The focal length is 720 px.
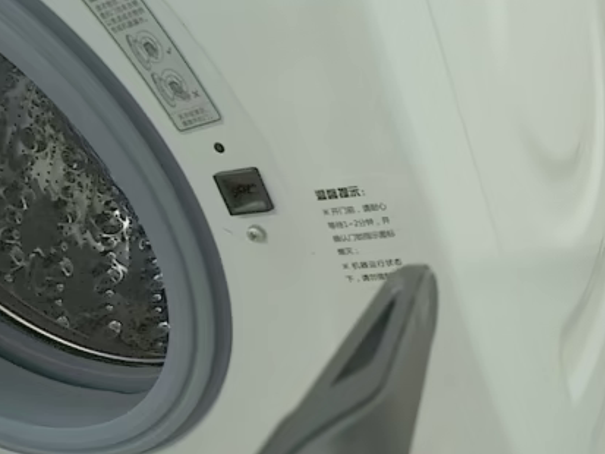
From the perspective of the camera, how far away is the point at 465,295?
29.1 cm

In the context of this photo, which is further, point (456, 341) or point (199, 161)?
point (199, 161)

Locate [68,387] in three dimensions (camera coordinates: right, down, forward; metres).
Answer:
(-0.143, 0.103, 0.534)

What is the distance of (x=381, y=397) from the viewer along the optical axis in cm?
8.3

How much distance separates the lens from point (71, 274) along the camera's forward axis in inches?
22.06

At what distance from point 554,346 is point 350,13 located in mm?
224

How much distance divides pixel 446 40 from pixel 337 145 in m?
0.067

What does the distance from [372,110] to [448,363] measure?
11.6 cm

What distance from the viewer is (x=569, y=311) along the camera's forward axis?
0.411 m

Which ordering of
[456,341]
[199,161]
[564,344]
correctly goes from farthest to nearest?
[564,344]
[199,161]
[456,341]

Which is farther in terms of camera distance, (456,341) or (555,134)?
(555,134)

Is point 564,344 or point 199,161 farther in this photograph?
point 564,344

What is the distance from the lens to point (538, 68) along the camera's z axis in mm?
406

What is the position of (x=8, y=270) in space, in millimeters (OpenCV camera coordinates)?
(-195, 30, 590)

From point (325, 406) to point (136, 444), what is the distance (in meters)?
0.398

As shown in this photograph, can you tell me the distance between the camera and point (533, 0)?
41.5 centimetres

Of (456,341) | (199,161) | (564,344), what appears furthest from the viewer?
(564,344)

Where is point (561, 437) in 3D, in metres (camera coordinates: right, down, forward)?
(0.138, 0.117, 0.378)

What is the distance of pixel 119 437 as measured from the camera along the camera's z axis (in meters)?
0.463

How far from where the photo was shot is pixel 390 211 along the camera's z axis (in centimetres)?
28.2

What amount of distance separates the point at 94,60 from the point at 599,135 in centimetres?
37.0

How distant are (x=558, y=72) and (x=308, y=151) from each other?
9.45 inches

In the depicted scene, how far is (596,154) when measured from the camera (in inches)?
20.49
